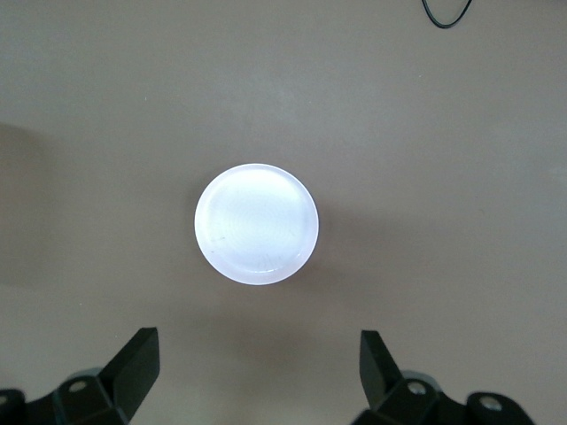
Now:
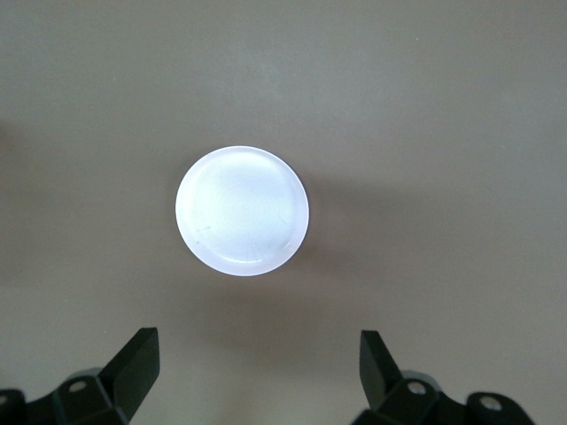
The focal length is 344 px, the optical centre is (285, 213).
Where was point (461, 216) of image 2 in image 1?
[457, 235]
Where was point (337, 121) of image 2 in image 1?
[346, 145]
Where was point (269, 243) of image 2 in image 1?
[280, 254]
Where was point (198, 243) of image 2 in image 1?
[212, 252]
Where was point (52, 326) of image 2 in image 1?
[65, 329]
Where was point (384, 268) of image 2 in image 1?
[386, 282]
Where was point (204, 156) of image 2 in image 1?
[224, 171]
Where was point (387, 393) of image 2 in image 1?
on the gripper
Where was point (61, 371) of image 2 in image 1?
[69, 374]
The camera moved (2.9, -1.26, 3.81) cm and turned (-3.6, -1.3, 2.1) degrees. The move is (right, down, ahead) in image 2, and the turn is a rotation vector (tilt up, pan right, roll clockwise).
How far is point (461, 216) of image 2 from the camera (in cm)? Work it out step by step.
Match in image 1: (457, 235)
Lens distortion: small
Without the rotation = (457, 235) rotated by (3.6, 1.3, -2.1) degrees = (467, 207)
Disparity in y = 207 - 216 = -9 px, too small to triangulate
Depth ≈ 48.5 cm
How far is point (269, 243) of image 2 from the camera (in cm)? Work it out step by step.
Match in image 1: (280, 254)
Lens distortion: small
Without the rotation = (280, 254) rotated by (3.6, 1.3, -2.1) degrees = (289, 232)
Disparity in x = 289 - 269 = 20 px
Pixels from centre = 289 - 285 = 4 px
Depth = (focal length * move right - pixels from centre * move ahead) / disparity = (344 * 2.9 - 4 * 3.81) / 20 = (997.6 - 15.24) / 20 = 982.36 / 20 = 49.1 cm
